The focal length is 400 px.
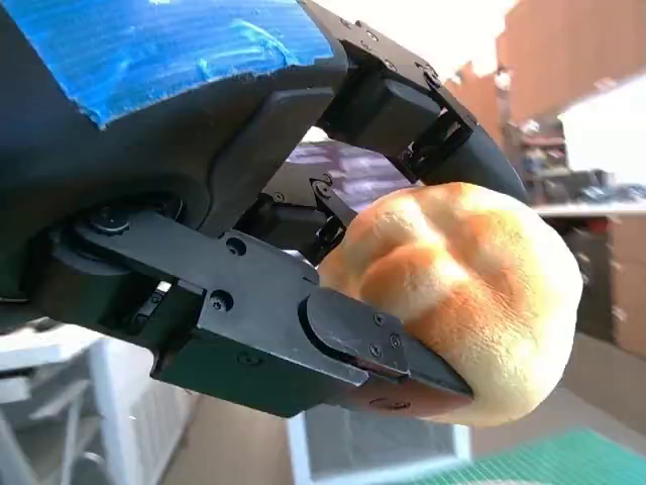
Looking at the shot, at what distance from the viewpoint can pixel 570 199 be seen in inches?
106.02

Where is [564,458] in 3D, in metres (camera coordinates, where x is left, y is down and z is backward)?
(-0.251, 0.220, -0.404)

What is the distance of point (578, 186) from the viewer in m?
2.611

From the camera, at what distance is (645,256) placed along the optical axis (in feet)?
6.401

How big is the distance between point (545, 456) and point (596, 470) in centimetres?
4.4

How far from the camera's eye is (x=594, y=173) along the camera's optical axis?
2502mm

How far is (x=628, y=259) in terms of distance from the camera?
203.6 cm

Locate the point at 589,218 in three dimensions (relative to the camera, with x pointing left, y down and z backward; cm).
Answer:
(-158.6, -15.5, -231.9)

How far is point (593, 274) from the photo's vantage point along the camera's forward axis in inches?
89.70

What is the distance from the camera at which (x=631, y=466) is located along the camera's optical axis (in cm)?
38.3

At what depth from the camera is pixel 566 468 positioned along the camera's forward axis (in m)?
0.390

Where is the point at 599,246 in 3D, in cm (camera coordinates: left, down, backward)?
(-158.3, 0.6, -223.7)

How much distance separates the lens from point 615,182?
93.46 inches
